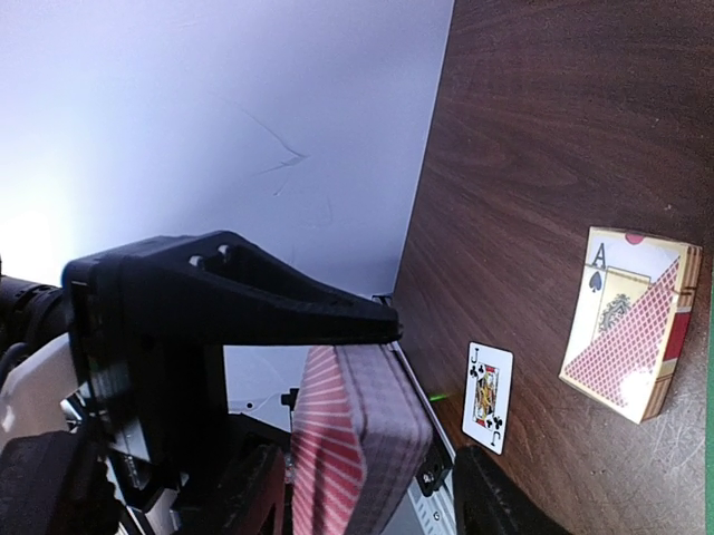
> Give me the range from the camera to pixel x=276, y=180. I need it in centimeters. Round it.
49
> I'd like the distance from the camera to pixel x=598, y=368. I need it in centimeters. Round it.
17
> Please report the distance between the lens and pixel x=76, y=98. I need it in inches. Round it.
15
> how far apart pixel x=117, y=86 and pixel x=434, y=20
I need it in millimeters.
419
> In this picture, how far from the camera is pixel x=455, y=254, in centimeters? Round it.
37
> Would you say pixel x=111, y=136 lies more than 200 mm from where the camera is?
yes
